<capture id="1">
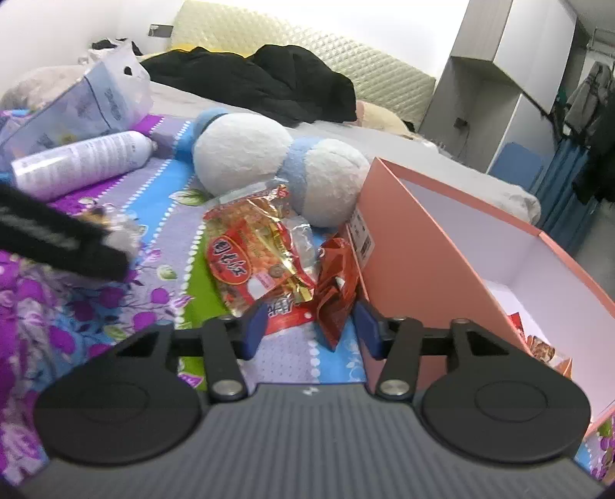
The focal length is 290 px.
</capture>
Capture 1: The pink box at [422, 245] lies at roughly eighteen centimetres from the camera.
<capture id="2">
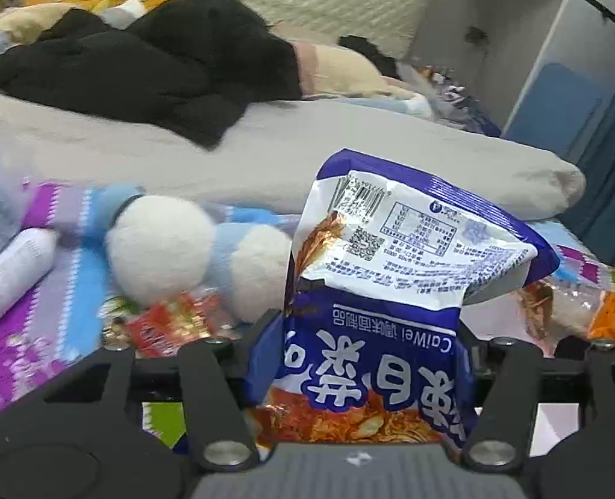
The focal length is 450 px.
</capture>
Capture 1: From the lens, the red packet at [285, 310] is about twenty-three centimetres away.
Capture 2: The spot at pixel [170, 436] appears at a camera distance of thirty-nine centimetres.
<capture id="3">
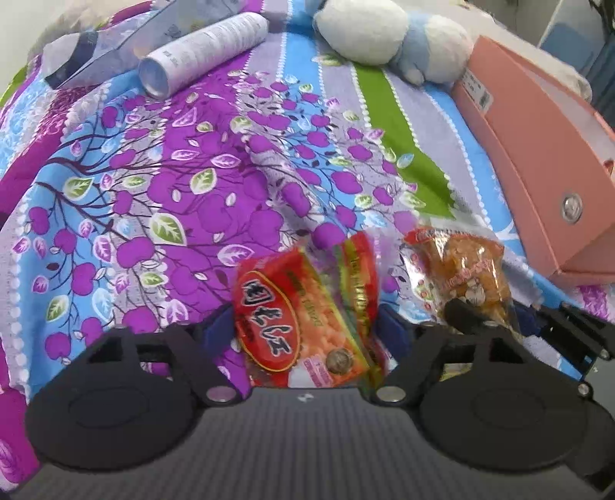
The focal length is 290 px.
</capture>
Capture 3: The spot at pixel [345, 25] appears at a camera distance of thirty centimetres.
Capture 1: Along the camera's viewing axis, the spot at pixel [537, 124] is one hundred fifty-one centimetres out.
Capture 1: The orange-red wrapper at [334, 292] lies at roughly twenty-one centimetres from the camera.
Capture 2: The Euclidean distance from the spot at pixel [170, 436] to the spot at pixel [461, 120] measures one hundred thirty centimetres.
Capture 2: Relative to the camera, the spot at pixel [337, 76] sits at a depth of one hundred twenty-two centimetres.
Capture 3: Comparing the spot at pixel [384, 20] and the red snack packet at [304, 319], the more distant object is the spot at pixel [384, 20].
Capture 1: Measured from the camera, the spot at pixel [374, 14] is one hundred forty-eight centimetres away.
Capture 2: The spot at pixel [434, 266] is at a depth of fifteen centimetres.
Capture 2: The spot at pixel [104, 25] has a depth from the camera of eighty-two centimetres.
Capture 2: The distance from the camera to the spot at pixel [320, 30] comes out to one hundred eighty-five centimetres.
